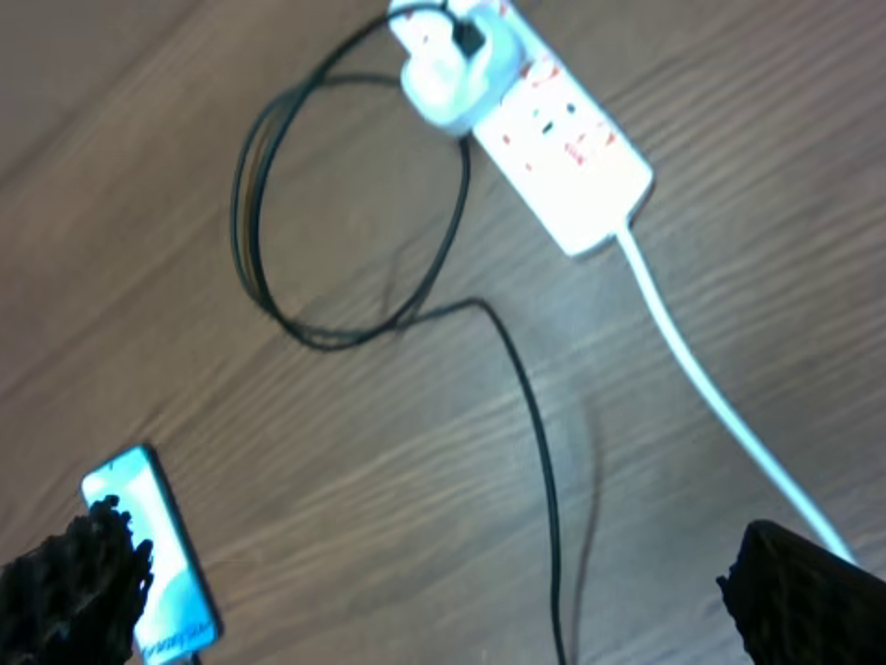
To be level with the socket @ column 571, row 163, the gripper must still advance 28.2 cm.
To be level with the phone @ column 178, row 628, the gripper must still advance 23.6 cm.
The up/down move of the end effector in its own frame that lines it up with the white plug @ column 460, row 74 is 6.2 cm up.
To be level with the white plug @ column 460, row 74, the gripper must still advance 29.1 cm.
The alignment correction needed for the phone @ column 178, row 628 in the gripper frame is 20.3 cm left and 31.4 cm down.
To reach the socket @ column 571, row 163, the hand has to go right.
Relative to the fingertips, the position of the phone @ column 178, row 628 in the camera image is lower.
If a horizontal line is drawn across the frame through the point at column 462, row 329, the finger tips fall below it.
